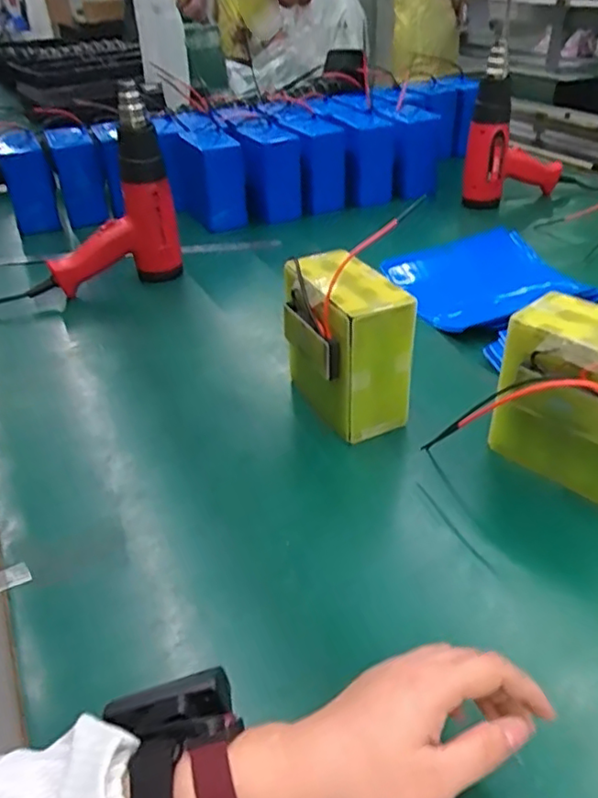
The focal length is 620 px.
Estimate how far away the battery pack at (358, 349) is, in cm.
64.2
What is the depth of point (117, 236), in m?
0.815
